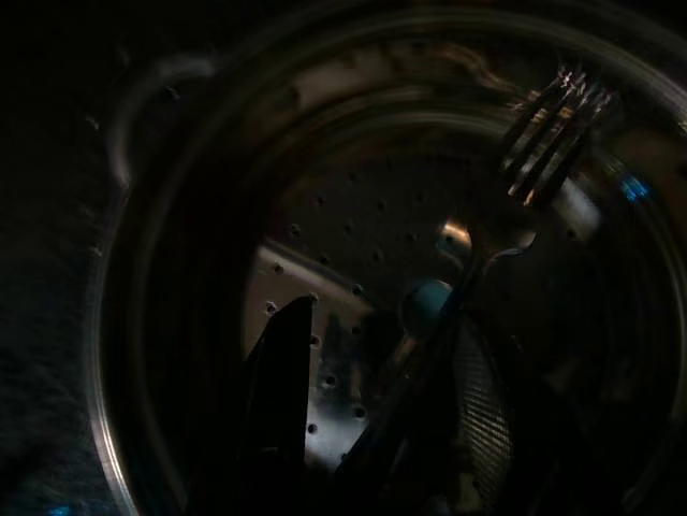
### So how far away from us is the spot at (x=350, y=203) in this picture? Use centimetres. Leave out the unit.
17.2

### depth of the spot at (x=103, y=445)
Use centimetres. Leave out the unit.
11.5

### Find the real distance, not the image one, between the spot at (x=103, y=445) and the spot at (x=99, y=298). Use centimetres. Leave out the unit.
4.1

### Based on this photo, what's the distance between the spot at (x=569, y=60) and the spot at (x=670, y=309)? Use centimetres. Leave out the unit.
8.9

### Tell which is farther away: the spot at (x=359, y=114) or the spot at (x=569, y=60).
spot at (x=359, y=114)

